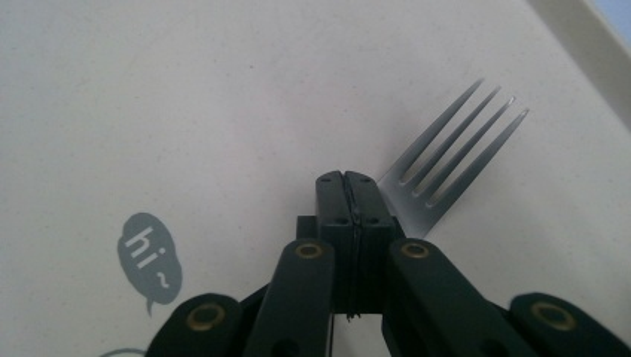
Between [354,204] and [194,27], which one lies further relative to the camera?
[194,27]

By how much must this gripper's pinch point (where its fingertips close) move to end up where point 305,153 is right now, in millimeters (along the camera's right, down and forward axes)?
(-12, -18, 8)

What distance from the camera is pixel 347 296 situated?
78mm

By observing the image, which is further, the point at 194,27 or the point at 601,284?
the point at 194,27

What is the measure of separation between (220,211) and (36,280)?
0.214ft

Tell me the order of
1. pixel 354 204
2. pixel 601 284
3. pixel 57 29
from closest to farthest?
pixel 354 204 → pixel 601 284 → pixel 57 29

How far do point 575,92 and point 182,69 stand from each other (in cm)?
15.5

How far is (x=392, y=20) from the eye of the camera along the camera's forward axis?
134 millimetres

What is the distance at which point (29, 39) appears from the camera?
131 millimetres

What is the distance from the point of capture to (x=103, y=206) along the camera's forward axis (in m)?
0.115

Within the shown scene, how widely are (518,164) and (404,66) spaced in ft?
0.187

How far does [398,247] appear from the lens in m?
0.072

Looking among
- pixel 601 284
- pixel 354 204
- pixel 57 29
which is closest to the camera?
pixel 354 204

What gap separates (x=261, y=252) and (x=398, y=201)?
0.049m

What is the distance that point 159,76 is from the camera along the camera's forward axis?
0.128m

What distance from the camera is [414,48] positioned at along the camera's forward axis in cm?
13.1

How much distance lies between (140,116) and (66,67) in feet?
0.128

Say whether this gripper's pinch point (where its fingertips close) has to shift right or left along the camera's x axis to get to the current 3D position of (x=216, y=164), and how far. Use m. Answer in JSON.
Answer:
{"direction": "left", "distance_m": 0.045}

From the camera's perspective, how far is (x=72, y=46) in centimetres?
13.0

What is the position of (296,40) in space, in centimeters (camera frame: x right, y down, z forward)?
(-0.7, -5.7, 13.2)

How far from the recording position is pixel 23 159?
119 millimetres

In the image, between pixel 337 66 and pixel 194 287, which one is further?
pixel 337 66

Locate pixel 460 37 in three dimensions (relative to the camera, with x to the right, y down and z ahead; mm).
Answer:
(60, -58, 132)

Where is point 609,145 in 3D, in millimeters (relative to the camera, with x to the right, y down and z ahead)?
(111, -13, 120)

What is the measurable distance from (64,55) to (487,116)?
0.169 metres

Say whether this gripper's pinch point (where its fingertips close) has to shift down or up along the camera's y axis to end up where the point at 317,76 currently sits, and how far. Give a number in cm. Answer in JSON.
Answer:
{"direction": "up", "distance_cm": 4.9}

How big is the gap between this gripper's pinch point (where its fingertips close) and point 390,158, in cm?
2.6
